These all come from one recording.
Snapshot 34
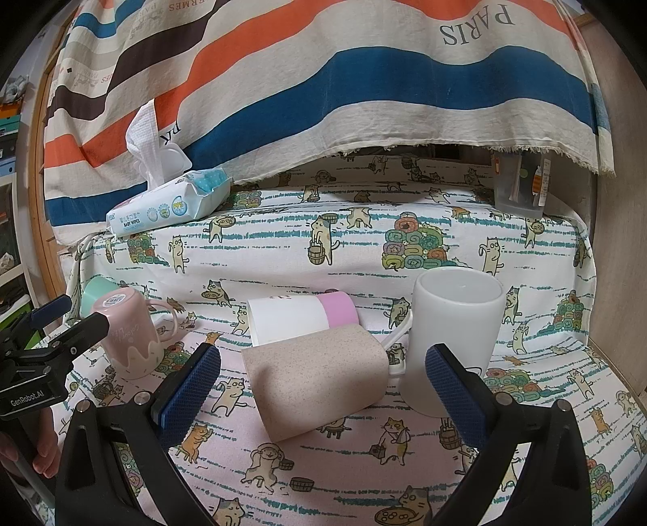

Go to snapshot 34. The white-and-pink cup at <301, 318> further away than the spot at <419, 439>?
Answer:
yes
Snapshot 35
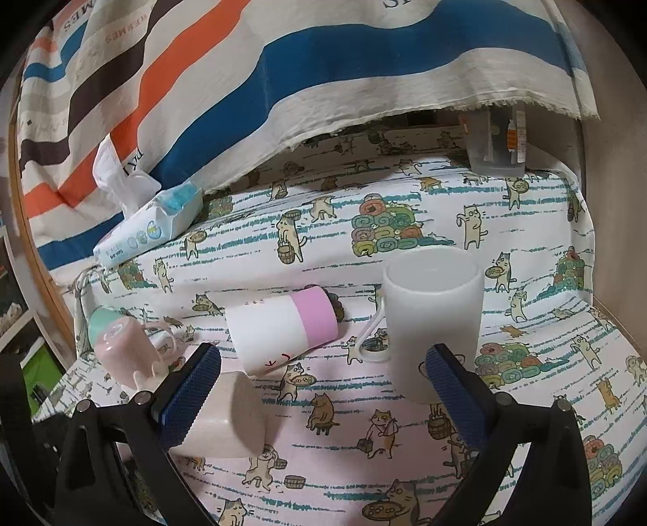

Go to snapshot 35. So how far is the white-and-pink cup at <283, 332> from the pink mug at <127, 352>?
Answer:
Approximately 20.1 centimetres.
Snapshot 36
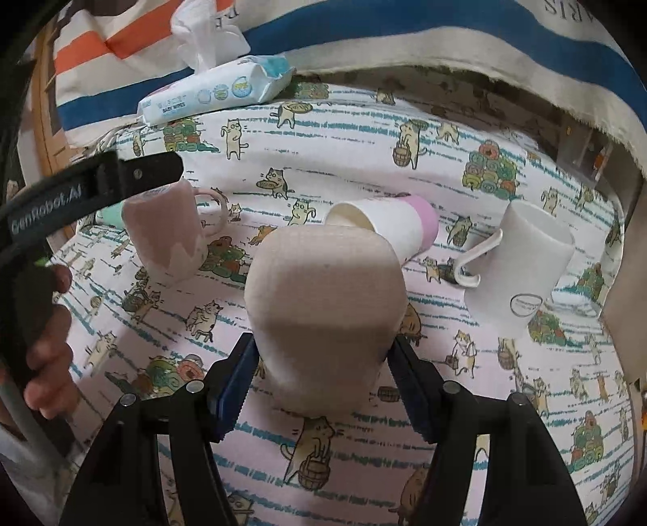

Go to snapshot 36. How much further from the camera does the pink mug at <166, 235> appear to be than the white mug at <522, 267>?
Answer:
That's about 4.9 centimetres.
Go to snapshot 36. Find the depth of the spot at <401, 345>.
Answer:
About 10.0 centimetres from the camera.
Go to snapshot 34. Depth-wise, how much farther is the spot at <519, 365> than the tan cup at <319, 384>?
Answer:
By about 4.9 centimetres.
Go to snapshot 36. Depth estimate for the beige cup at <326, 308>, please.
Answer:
The depth is 8.7 centimetres.
